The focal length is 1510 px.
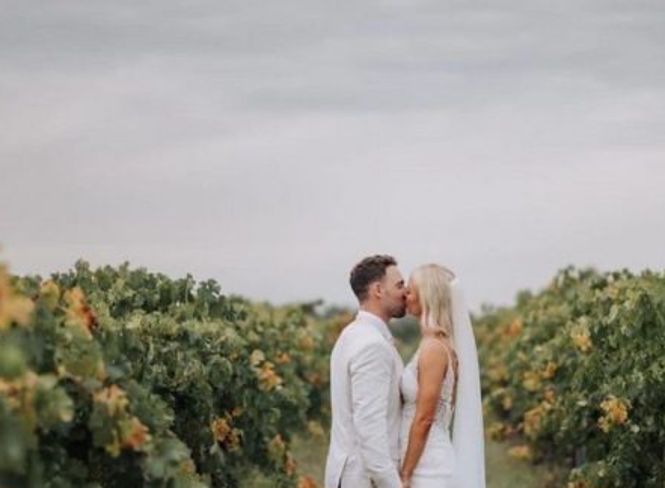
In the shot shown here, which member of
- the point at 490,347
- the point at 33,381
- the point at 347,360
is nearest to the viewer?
the point at 33,381

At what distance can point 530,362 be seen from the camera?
1532 cm

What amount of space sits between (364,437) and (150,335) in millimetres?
1682

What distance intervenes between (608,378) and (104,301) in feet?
11.6

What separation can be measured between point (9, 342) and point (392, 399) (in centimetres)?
260

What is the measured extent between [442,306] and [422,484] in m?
0.82

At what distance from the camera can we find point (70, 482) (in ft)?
16.1

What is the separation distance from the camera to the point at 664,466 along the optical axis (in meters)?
9.33

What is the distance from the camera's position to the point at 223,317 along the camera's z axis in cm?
1000

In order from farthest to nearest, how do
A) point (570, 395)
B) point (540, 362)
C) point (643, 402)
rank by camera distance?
point (540, 362), point (570, 395), point (643, 402)

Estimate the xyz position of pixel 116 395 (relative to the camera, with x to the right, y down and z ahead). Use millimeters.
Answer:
(-677, 476, 4769)

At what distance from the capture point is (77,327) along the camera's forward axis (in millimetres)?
4925

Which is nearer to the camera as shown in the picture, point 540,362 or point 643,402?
point 643,402

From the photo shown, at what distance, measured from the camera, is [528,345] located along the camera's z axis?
53.1 ft

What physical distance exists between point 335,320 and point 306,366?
6.69 m

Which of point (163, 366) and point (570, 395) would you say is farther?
point (570, 395)

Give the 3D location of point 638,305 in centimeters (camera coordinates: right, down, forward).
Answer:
(178, 36, 876)

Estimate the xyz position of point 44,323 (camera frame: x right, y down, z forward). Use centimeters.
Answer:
(-91, 25, 481)

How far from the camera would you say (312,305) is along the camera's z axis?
2438cm

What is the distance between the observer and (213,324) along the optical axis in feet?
28.7

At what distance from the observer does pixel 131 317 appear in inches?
309

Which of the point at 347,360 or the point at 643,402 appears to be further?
the point at 643,402

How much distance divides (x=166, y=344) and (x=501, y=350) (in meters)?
14.2
